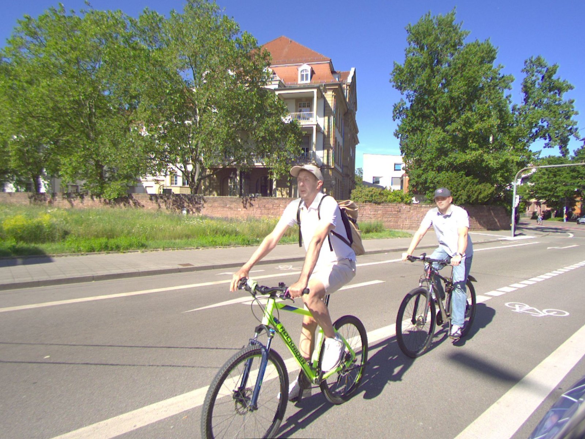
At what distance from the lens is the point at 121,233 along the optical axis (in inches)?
493

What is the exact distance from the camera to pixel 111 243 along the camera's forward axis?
11.0 m

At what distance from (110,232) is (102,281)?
5342mm

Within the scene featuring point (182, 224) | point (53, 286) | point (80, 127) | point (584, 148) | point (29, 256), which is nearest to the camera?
point (53, 286)

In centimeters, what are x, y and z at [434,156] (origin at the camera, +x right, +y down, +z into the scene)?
(1332, -572, 3452)

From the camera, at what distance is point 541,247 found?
1831 cm

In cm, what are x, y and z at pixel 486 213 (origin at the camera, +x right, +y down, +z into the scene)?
(1808, -58, 3445)

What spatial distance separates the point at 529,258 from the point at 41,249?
16107 mm

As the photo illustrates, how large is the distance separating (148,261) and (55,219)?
6.00 metres

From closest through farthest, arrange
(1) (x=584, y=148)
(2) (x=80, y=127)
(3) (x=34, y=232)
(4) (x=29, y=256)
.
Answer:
(4) (x=29, y=256) < (3) (x=34, y=232) < (2) (x=80, y=127) < (1) (x=584, y=148)

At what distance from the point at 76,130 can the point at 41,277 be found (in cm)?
3325

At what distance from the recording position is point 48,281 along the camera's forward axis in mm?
7329

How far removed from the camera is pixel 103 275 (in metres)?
8.01

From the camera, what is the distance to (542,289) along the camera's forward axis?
7.75 metres

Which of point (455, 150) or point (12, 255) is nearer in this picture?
point (12, 255)

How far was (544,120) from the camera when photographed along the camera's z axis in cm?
3136

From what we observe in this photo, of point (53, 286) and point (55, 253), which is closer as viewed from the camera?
point (53, 286)

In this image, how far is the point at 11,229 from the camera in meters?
10.5

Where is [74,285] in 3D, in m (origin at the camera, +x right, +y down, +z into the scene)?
(-4.49, 1.30, 7.36)

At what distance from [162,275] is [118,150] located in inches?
905

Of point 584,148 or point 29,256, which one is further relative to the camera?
point 584,148

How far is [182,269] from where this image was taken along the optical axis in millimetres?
9300

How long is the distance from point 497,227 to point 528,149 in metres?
7.37
